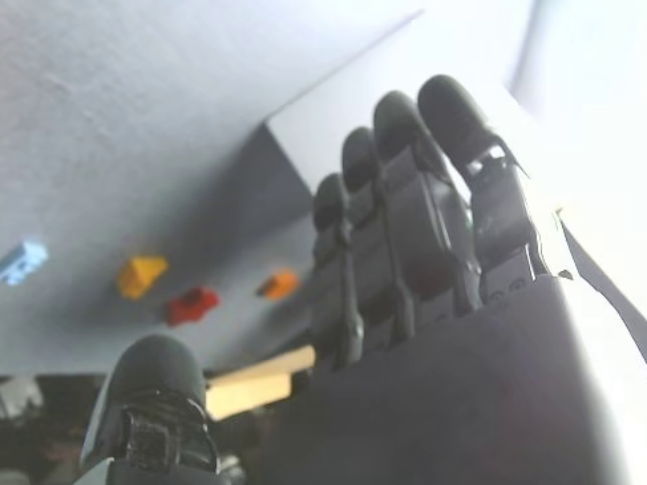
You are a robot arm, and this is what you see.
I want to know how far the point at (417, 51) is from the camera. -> ~31.3 centimetres
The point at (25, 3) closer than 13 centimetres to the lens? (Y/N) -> N
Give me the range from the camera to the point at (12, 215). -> ~28.4 centimetres
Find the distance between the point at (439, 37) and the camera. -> ~31.3 centimetres
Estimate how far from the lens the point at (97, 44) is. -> ~22.4 centimetres
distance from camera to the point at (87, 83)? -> ~23.7 centimetres
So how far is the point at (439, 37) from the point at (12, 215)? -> ~30.2 centimetres
